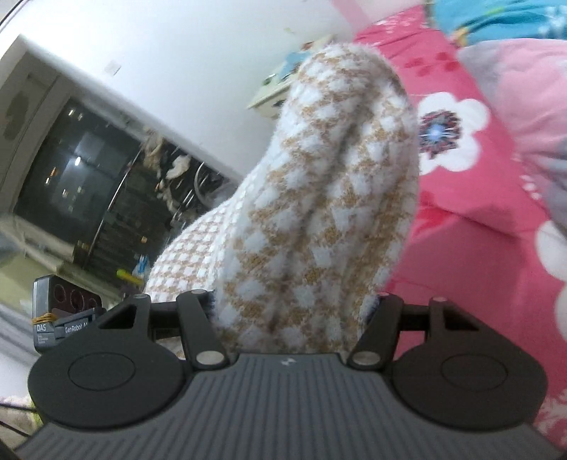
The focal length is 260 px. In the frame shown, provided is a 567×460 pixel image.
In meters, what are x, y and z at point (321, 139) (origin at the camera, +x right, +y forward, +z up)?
(0.011, 0.085, 0.029)

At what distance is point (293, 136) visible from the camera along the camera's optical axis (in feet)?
0.283

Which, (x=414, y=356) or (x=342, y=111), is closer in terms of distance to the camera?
(x=414, y=356)

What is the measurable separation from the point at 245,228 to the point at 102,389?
0.065 metres

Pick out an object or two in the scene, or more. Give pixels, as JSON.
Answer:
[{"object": "pink-grey pillow", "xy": [525, 103]}, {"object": "bedspread", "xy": [471, 226]}, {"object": "dark window", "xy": [82, 177]}, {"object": "small cabinet", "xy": [269, 96]}]

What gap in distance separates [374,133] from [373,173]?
1.4 cm

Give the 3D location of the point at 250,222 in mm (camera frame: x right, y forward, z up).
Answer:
(-13, 87, 1)

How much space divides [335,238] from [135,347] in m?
0.070

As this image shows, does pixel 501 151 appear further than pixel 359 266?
Yes

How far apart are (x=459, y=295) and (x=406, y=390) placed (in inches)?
13.43

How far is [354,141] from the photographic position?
0.087m

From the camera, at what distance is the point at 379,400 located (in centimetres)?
4.4

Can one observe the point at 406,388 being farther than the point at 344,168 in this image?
No

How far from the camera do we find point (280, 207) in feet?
0.285

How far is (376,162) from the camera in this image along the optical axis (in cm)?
8.5

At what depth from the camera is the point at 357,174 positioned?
86 millimetres

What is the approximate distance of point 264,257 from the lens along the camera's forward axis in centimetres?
8.7

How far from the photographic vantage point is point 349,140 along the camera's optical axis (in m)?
0.088
